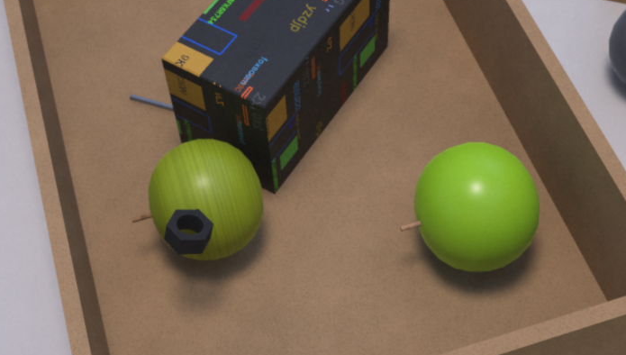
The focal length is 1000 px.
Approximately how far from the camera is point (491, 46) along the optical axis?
0.563 meters

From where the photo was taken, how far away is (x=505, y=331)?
49.6 centimetres

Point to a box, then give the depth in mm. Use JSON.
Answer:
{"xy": [280, 53], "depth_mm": 500}

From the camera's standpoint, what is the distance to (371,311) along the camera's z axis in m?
0.504

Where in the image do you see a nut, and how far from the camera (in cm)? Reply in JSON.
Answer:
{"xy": [188, 223], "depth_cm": 47.3}

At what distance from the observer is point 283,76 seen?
49.2 cm

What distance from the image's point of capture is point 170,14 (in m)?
0.624

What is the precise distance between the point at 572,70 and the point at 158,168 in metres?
0.257

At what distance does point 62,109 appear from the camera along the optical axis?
584 mm

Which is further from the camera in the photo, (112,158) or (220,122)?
(112,158)

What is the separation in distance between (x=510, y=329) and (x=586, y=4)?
0.234 metres

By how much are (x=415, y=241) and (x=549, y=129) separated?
0.297 feet

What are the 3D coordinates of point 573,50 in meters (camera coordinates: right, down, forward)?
(0.157, -0.076, 0.600)

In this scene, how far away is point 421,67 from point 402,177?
81mm

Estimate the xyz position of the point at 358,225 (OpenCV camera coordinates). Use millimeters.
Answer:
(24, 26, 533)

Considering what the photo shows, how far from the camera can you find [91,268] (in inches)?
20.60

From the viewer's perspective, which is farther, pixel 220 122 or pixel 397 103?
pixel 397 103

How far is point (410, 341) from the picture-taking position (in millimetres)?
495
